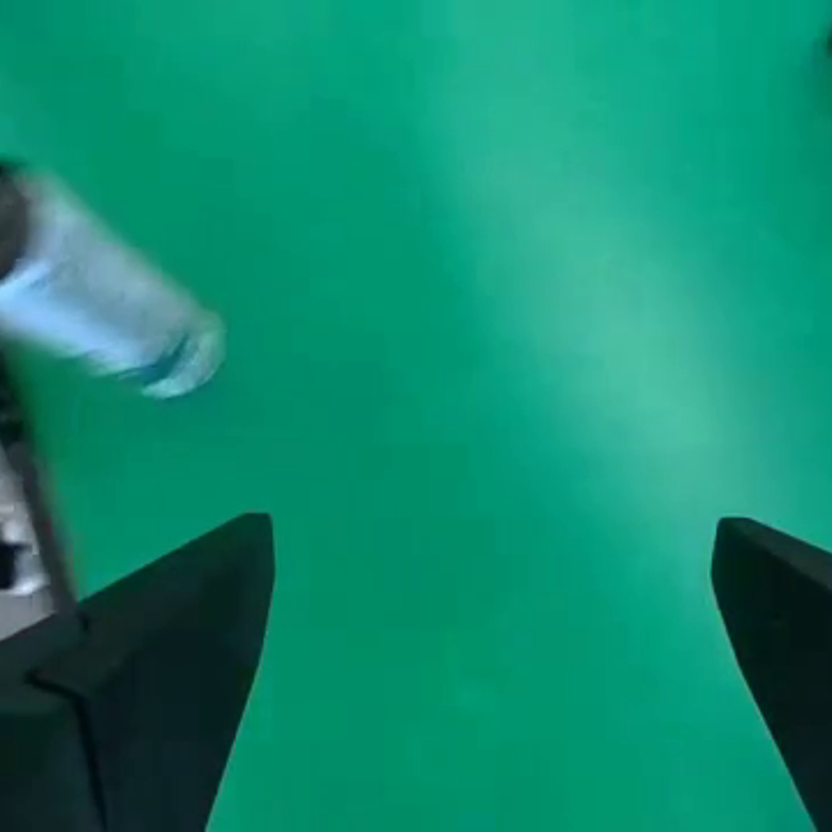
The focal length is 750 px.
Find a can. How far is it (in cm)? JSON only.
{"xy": [42, 278], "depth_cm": 28.0}
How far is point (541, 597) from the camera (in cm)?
37.8
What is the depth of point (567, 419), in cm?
39.2
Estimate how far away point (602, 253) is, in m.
0.406
